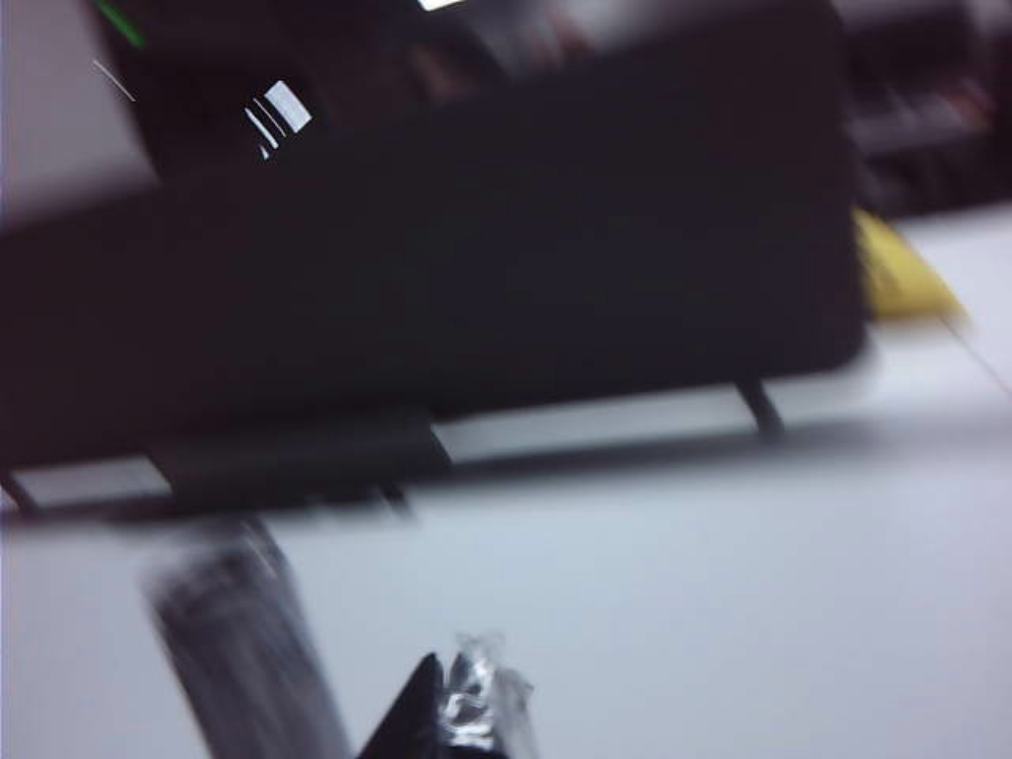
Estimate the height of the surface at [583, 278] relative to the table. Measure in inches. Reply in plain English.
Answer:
It's 6.3 inches up.
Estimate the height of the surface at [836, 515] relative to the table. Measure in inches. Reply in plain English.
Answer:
Its height is 0.0 inches.
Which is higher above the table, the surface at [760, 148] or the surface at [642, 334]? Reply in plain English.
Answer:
It's the surface at [760, 148].
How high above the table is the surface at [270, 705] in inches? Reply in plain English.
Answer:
Its height is 3.2 inches.
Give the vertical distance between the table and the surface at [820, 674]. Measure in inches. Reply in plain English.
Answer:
Its height is 0.0 inches.
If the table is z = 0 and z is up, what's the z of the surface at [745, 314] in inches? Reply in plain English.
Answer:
It's 4.1 inches up.
